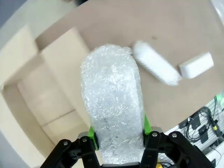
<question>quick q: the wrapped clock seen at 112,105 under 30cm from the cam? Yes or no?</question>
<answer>Yes.</answer>
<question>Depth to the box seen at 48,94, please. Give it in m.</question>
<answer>Its depth is about 0.448m.</answer>
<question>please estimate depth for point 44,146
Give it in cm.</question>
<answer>It's roughly 43.0cm from the lens.</answer>
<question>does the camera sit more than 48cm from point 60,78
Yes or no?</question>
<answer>No.</answer>
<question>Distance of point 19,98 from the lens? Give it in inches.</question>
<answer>16.8in.</answer>
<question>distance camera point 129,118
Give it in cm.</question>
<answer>The camera is 11.1cm from point 129,118.</answer>
